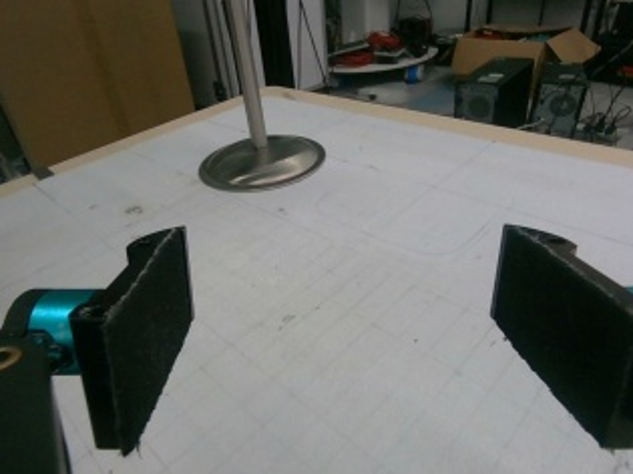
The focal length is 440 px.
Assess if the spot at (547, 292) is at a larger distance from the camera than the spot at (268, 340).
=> no
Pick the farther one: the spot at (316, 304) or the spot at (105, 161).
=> the spot at (105, 161)
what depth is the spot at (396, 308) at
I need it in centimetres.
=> roughly 29.3 cm
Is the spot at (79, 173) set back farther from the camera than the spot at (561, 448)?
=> yes
